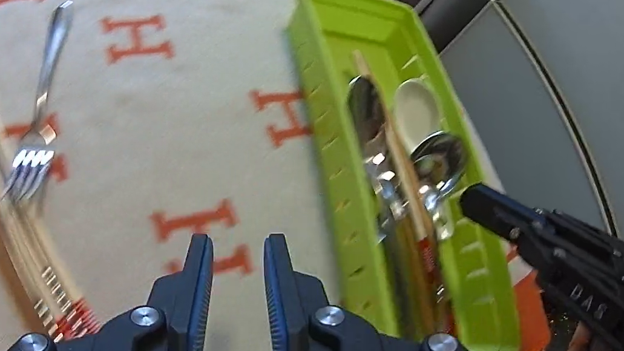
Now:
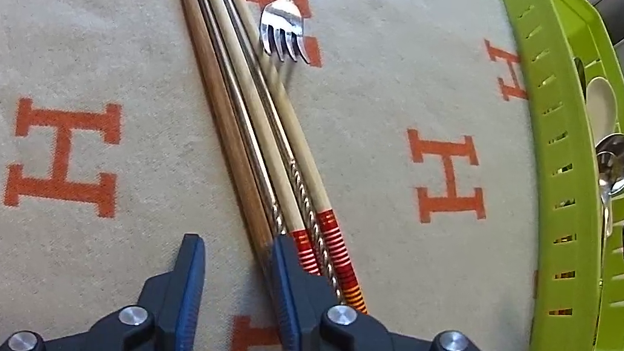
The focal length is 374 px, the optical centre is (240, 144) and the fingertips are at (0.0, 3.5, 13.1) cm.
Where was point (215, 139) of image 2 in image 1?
out of view
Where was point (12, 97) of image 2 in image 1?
out of view
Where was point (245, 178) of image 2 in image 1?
[18, 286]
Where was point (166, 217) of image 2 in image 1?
out of view
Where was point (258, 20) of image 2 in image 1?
[14, 155]
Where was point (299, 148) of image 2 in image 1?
[48, 257]
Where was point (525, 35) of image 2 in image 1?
[304, 69]
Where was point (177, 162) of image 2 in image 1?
out of view
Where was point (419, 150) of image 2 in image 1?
[166, 230]
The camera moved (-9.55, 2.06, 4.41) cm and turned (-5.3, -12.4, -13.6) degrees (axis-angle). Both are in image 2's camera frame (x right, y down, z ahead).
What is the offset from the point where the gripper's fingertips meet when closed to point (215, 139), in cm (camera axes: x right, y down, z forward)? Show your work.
Match in image 1: out of view, so can't triangulate
Depth ≈ 15.6 cm
Right of the camera = (x − centre x) × depth ÷ focal length = (215 − 240) × 15.6 ÷ 374 = -1.0 cm
Down from the camera = (y − centre y) × depth ÷ focal length = (139 − 144) × 15.6 ÷ 374 = -0.2 cm
From the fingertips = (right, down, depth) − fingertips = (-1.0, -0.2, 15.6) − (0.0, 3.5, 13.1) = (-1.0, -3.7, 2.5) cm
Between the fingers? no
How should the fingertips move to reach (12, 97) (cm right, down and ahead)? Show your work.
Match in image 1: out of view, so can't triangulate
Depth ≈ 14.4 cm
Right of the camera ≈ -10.2 cm
Down from the camera ≈ -2.1 cm
From the fingertips = (right, down, depth) − fingertips = (-10.2, -2.1, 14.4) − (0.0, 3.5, 13.1) = (-10.2, -5.6, 1.3) cm
Between the fingers? no
